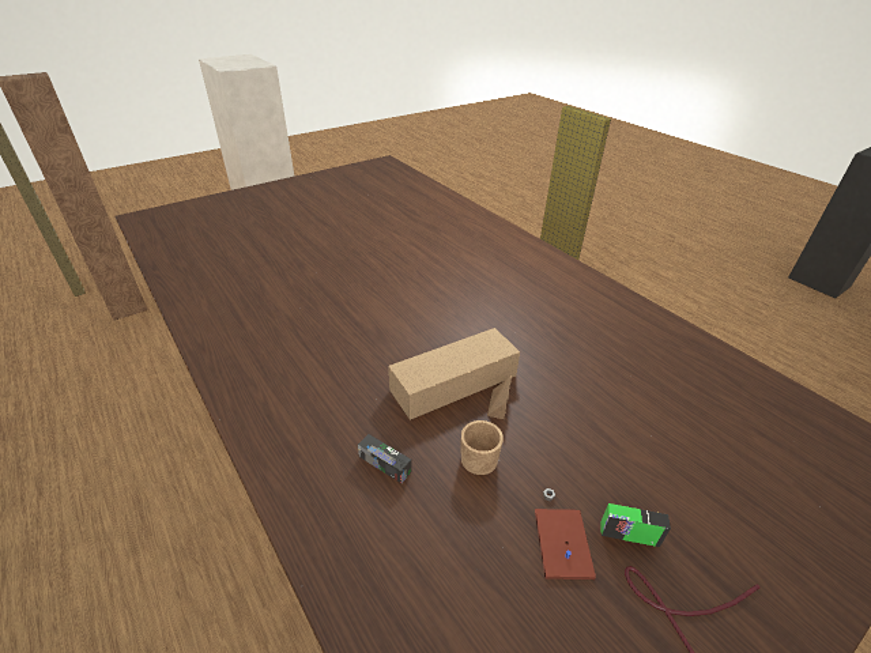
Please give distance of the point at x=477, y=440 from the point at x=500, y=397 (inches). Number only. 4
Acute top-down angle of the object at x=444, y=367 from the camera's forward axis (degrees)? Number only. 60
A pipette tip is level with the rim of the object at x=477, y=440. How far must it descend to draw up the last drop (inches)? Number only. 2
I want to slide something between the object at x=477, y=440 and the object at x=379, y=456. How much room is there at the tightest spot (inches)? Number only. 3
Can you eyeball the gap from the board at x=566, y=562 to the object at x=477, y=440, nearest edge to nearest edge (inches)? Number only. 4
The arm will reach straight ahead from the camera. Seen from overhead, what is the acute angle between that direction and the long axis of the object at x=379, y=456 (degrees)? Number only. 56
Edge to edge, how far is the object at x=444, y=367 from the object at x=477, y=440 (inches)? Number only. 4
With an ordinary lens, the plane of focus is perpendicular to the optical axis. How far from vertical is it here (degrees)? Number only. 38
